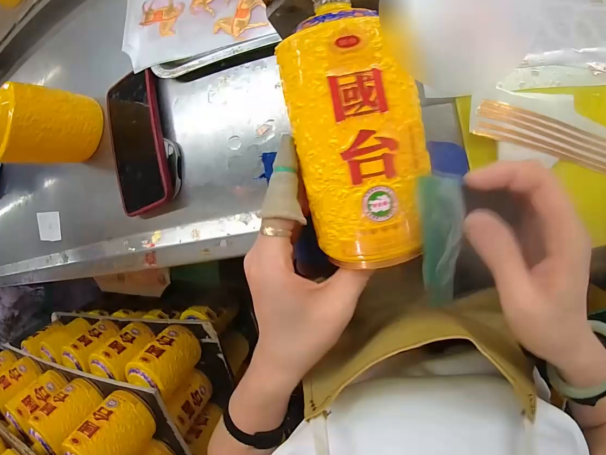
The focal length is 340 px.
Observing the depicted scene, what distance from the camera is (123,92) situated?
13.55 inches

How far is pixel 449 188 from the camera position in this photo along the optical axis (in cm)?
16.9

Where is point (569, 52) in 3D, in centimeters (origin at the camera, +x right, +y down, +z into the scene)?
(26.9, -18.7, 22.9)

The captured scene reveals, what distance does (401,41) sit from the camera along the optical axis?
274mm

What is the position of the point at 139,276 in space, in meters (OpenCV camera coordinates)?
(-0.377, 0.109, 0.692)

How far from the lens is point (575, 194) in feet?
0.823

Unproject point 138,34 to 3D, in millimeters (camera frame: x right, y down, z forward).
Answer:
(-212, -229, 323)

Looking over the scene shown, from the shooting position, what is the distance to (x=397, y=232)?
0.632 feet

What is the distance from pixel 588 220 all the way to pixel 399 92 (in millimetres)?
262

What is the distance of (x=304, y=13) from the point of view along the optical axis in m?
0.214

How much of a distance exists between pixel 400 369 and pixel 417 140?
204mm

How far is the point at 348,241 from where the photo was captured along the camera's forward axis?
20.4cm

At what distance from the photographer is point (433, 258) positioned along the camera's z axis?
0.190 metres

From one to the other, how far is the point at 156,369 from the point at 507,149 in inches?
22.51

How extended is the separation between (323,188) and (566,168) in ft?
0.823

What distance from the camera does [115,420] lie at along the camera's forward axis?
35.2cm

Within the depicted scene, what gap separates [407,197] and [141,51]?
0.350 metres
